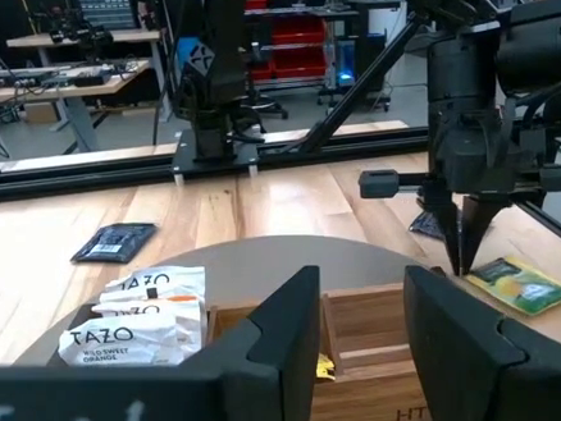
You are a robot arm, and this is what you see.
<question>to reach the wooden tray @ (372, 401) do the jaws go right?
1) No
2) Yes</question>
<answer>2</answer>
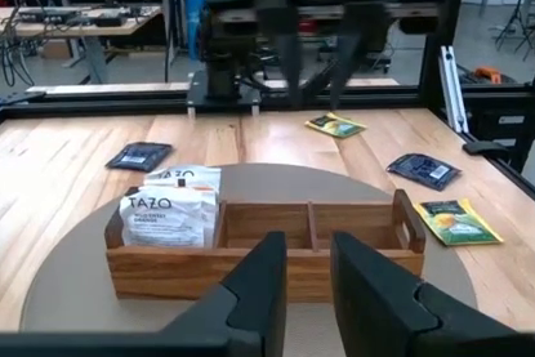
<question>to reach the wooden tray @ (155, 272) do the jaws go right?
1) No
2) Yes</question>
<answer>1</answer>
